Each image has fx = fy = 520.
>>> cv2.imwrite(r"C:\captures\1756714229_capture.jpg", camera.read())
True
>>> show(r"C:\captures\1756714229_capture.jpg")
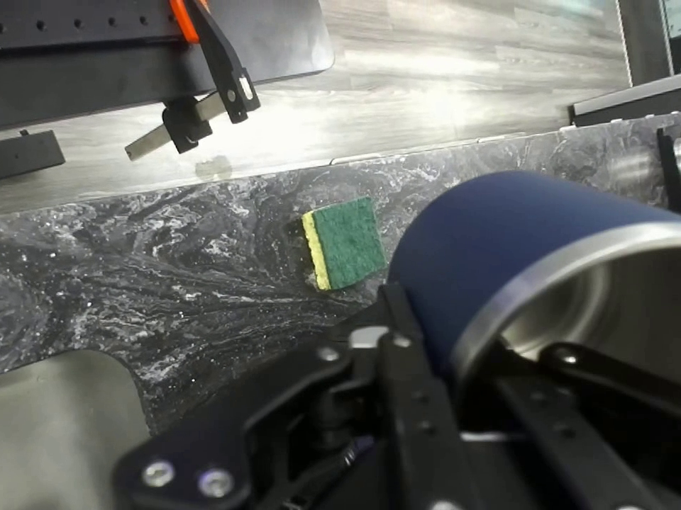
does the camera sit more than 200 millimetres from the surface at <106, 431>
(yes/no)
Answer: yes
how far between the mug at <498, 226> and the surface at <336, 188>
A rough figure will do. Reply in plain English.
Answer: approx 361 millimetres
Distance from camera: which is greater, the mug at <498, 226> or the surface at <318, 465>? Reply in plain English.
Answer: It would be the mug at <498, 226>.
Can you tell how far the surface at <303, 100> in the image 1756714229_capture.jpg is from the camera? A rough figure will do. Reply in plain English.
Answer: Maybe 1803 millimetres.
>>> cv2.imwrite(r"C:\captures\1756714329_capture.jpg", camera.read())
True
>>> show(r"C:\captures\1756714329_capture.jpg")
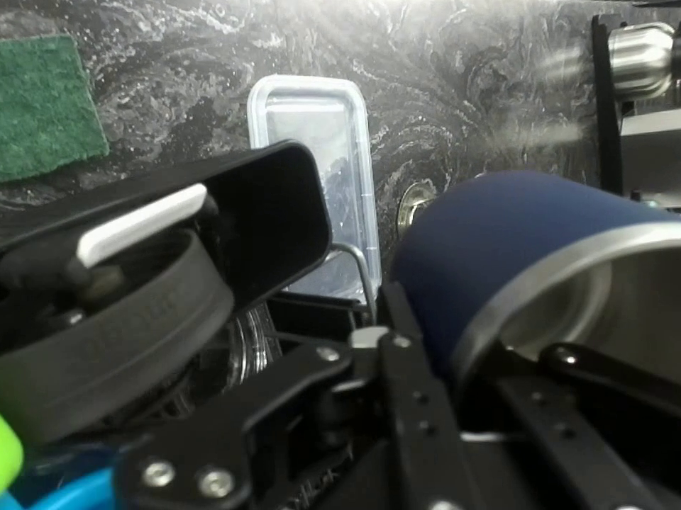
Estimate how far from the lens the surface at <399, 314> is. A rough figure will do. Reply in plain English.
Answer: Somewhere near 146 millimetres.
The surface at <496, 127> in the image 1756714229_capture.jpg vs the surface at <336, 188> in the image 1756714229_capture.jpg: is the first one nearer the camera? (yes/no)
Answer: no
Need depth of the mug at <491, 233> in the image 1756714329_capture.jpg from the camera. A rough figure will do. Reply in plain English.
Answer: About 135 millimetres from the camera.
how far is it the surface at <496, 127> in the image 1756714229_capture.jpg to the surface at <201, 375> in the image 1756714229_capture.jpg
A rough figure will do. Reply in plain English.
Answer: Close to 2762 millimetres.
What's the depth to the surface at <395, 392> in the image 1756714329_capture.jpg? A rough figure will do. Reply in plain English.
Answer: 99 millimetres or so.
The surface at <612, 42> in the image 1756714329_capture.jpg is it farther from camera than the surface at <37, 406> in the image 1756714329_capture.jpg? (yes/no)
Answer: yes
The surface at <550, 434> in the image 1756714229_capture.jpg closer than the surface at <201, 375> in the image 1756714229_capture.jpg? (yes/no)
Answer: yes
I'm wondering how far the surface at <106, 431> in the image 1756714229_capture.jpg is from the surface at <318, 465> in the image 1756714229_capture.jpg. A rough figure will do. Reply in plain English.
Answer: It comes to 366 millimetres.
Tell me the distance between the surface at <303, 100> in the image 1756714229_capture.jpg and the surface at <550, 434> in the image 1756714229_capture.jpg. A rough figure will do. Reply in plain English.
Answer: Around 1812 millimetres.
